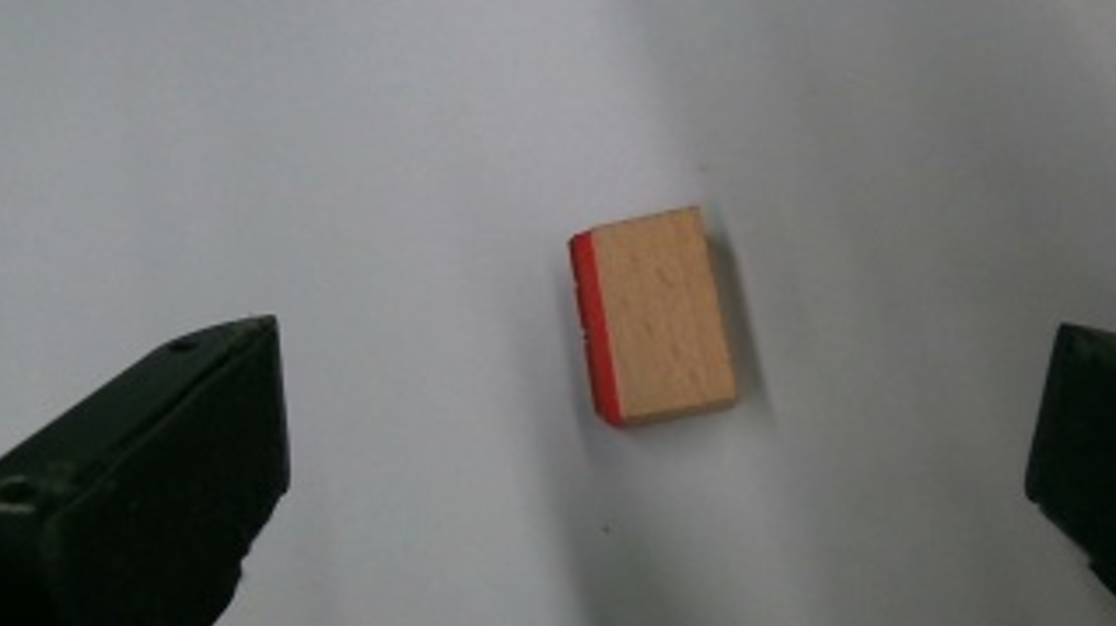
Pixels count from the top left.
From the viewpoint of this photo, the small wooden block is 13.1 cm away.
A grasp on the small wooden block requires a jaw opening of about 2.4 cm.
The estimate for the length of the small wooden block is 3.5 cm.
